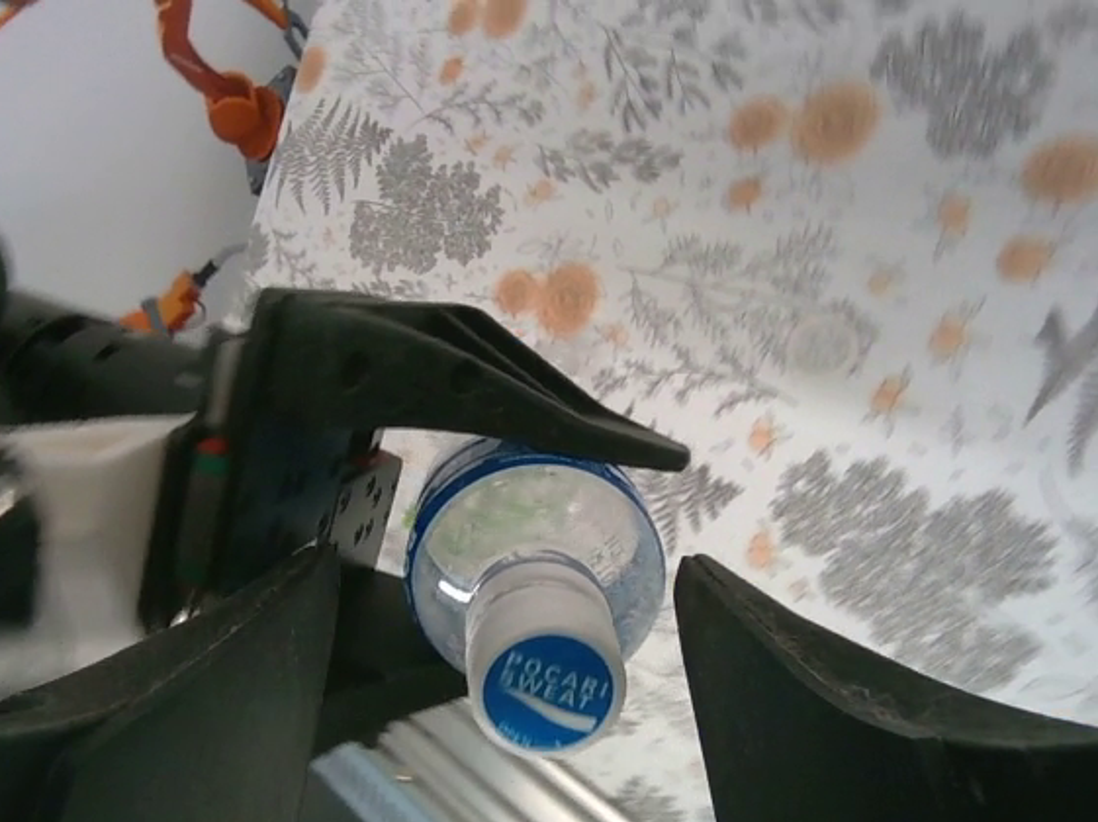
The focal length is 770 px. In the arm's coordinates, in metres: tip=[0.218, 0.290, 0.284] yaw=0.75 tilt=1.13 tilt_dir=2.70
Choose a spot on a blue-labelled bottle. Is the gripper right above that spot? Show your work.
Blue-labelled bottle: pixel (531, 539)
Spot straight below the gripper: (554, 565)
Offset right in the picture ≈ -0.012 m
Offset up in the picture ≈ 0.006 m
Picture right, in the arm's axes = (cos(yaw), sin(yaw)) = (cos(0.75), sin(0.75)) = (0.732, 0.682)
Picture up, in the arm's axes = (-sin(yaw), cos(yaw)) = (-0.682, 0.732)
Move = offset right * picture right + offset up * picture up = -0.012 * (0.732, 0.682) + 0.006 * (-0.682, 0.732) = (-0.013, -0.004) m
Goal = tip + move = (0.218, 0.290) + (-0.013, -0.004) = (0.205, 0.286) m
Length of the move = sqrt((-0.013)^2 + (-0.004)^2) = 0.014 m
Lined up (within 0.02 m)? 0.014 < 0.02, so yes
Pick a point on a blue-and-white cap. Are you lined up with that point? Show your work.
Blue-and-white cap: pixel (547, 682)
Spot straight below the gripper: (554, 565)
Offset right in the picture ≈ 0.010 m
Offset up in the picture ≈ -0.022 m
Picture right, in the arm's axes = (cos(yaw), sin(yaw)) = (cos(0.75), sin(0.75)) = (0.732, 0.682)
Picture up, in the arm's axes = (-sin(yaw), cos(yaw)) = (-0.682, 0.732)
Move = offset right * picture right + offset up * picture up = 0.010 * (0.732, 0.682) + (-0.022) * (-0.682, 0.732) = (0.022, -0.009) m
Goal = tip + move = (0.218, 0.290) + (0.022, -0.009) = (0.240, 0.281) m
Length of the move = sqrt(0.022^2 + (-0.009)^2) = 0.024 m
Lined up (within 0.02 m)? 0.024 >= 0.02, so no
